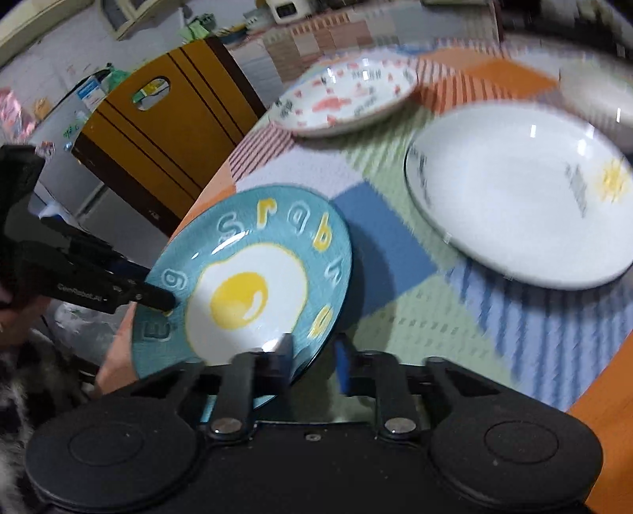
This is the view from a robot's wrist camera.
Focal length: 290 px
Which is at less depth: pixel (221, 53) or pixel (497, 120)?
Pixel (497, 120).
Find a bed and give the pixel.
Bed not found.
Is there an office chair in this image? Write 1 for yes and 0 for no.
0
At which pixel can you see a yellow-brown wooden chair, and how far away, in centimeters?
(166, 131), 48.7 cm
